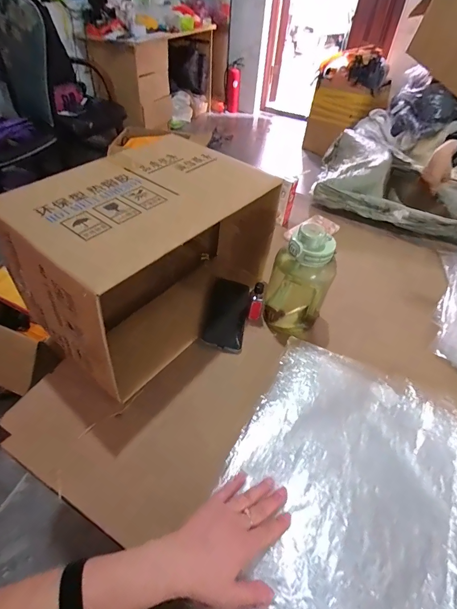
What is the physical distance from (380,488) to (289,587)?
0.609ft

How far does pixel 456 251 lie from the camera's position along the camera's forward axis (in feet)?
3.04

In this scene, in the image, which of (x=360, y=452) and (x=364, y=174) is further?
(x=364, y=174)

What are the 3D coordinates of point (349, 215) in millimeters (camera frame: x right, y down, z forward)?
(367, -274, 1039)

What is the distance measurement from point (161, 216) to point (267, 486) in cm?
43.3

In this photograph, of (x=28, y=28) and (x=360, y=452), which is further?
(x=28, y=28)

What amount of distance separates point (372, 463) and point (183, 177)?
1.809 ft

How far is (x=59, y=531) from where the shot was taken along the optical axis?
1.01 metres

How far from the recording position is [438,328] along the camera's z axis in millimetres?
718

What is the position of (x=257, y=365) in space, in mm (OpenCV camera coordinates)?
(53, 111, 629)

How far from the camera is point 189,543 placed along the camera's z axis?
0.40 m

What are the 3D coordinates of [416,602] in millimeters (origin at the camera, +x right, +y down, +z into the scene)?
(220, 350, 423)

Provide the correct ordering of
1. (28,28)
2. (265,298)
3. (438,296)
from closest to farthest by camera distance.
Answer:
1. (265,298)
2. (438,296)
3. (28,28)

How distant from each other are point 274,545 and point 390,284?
0.59 metres

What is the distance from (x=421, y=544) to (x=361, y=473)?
0.10 m

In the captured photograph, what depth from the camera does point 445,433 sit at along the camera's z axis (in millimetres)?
556

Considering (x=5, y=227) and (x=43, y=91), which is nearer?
(x=5, y=227)

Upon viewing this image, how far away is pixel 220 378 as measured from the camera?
605mm

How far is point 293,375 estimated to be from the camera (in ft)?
1.96

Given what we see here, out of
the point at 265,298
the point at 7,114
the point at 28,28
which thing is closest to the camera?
the point at 265,298

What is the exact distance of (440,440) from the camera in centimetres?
55.1

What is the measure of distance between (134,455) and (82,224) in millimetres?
351

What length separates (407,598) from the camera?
0.42m
